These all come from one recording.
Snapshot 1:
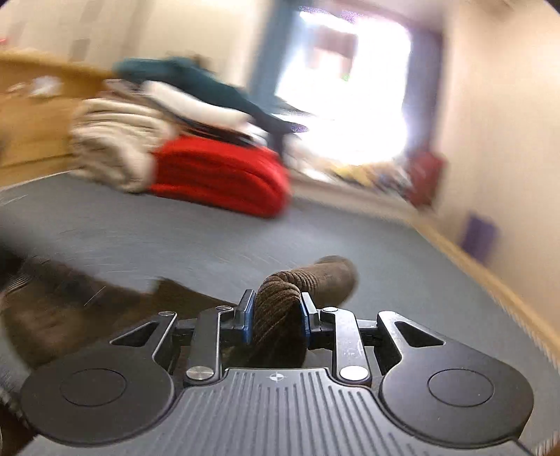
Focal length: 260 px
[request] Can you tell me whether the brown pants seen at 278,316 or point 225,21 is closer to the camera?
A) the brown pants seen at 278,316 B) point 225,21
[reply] A) the brown pants seen at 278,316
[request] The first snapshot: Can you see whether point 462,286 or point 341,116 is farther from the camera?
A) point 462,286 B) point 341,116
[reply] B) point 341,116
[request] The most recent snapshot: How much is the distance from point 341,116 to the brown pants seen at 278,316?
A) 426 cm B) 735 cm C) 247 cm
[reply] C) 247 cm
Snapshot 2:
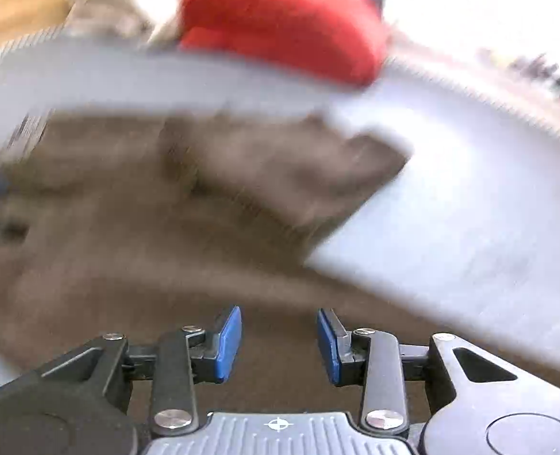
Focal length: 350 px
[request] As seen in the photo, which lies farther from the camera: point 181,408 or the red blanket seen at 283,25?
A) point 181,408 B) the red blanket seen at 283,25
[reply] B) the red blanket seen at 283,25
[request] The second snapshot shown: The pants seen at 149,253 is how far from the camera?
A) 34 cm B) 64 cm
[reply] A) 34 cm
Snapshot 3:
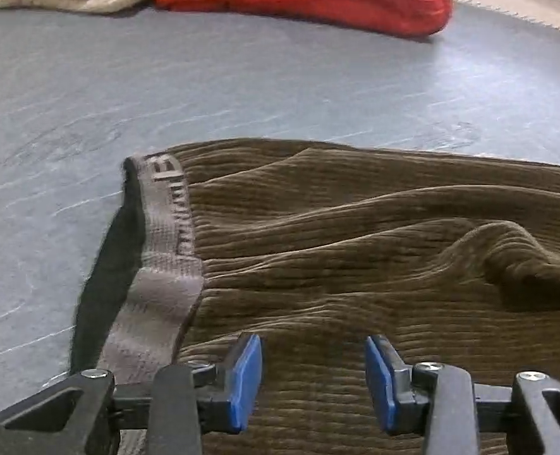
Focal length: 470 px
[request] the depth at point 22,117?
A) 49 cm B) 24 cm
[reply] A) 49 cm
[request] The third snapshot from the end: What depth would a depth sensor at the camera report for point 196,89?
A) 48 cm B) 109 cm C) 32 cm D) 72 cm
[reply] B) 109 cm
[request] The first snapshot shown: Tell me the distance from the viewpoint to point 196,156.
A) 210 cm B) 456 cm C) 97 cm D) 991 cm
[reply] C) 97 cm
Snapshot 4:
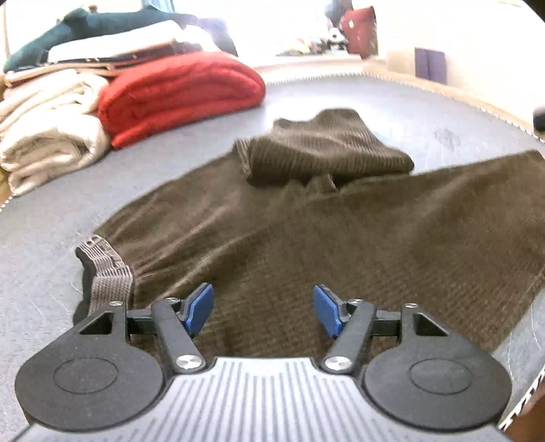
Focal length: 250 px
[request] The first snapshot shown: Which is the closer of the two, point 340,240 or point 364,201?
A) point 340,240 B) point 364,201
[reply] A) point 340,240
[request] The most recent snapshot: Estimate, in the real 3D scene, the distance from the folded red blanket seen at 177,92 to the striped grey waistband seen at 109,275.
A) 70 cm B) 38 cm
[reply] A) 70 cm
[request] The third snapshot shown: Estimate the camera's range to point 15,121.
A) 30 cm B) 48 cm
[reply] B) 48 cm
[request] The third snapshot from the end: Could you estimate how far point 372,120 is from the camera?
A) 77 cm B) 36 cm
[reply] A) 77 cm
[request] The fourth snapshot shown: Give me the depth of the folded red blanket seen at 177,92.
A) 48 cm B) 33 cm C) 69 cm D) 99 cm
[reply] C) 69 cm
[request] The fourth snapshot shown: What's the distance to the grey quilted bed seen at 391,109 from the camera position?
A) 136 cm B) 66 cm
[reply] B) 66 cm
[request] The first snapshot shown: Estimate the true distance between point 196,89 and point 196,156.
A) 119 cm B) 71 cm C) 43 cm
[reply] C) 43 cm
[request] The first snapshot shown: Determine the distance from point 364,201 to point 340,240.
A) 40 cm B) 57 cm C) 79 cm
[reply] C) 79 cm
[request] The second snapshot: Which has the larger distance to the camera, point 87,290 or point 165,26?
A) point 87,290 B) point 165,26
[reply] B) point 165,26
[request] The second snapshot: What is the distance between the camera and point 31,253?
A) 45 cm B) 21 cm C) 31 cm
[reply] C) 31 cm
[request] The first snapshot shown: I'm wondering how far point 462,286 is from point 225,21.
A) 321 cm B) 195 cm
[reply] B) 195 cm
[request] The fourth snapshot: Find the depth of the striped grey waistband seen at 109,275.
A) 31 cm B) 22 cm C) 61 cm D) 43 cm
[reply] B) 22 cm
